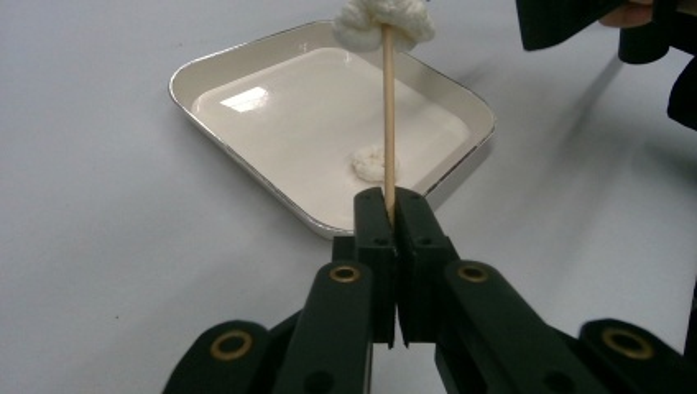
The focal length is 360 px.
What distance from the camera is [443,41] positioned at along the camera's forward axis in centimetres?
31.7

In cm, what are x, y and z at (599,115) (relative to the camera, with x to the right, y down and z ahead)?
(19.6, -6.4, 27.7)

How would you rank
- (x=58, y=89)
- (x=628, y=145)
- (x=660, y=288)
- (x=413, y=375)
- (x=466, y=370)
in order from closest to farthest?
1. (x=466, y=370)
2. (x=413, y=375)
3. (x=660, y=288)
4. (x=58, y=89)
5. (x=628, y=145)

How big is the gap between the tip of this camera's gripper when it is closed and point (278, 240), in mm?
64

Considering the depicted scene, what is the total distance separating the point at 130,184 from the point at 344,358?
15.8 centimetres

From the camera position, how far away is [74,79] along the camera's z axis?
0.677 feet

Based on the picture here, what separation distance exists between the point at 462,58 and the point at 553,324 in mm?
228

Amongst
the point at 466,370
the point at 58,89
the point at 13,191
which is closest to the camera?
the point at 466,370

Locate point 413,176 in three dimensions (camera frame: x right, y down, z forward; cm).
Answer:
(3.6, -1.2, 19.8)

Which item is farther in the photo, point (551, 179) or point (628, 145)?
point (628, 145)

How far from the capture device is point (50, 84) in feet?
0.658

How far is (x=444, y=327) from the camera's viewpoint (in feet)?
0.234

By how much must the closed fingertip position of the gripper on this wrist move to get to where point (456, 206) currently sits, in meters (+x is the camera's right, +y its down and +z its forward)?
(0.048, -0.003, 0.079)

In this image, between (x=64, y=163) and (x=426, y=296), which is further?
(x=64, y=163)

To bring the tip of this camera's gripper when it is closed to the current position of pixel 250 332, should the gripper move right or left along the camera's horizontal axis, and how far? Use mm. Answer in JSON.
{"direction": "left", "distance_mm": 26}

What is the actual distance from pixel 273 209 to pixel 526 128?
18.8 centimetres

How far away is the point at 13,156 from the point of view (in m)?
0.166

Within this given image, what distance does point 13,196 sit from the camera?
15.3 centimetres

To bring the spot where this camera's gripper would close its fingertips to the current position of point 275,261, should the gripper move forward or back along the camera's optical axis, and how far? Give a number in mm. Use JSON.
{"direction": "forward", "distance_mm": 41}

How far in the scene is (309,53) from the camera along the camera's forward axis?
26.1 centimetres

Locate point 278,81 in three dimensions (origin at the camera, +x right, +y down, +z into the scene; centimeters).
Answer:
(-4.6, -7.6, 23.4)

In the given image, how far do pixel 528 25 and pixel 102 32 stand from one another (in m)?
0.263

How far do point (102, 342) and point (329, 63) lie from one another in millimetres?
212

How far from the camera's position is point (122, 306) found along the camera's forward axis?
133 millimetres

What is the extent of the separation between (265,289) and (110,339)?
55mm

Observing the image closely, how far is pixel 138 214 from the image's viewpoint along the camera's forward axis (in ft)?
0.518

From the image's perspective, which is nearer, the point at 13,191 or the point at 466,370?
the point at 466,370
